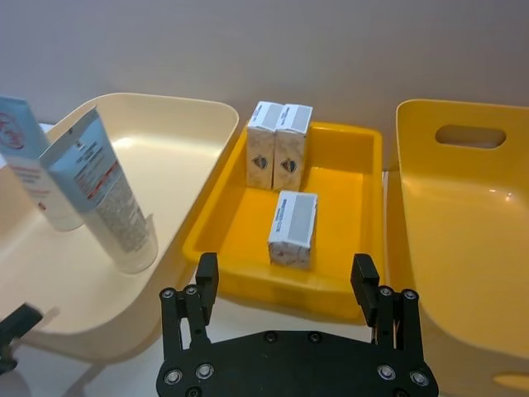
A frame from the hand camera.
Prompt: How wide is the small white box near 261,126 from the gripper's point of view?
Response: 3.3 centimetres

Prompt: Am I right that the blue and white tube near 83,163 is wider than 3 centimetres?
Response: yep

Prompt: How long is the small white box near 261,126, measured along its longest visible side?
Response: 11.1 centimetres

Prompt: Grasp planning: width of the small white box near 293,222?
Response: 3.4 centimetres

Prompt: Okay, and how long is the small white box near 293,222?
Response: 6.5 centimetres

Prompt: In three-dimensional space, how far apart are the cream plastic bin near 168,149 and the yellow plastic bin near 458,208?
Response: 43.3 centimetres

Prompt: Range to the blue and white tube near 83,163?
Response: 26.8 centimetres

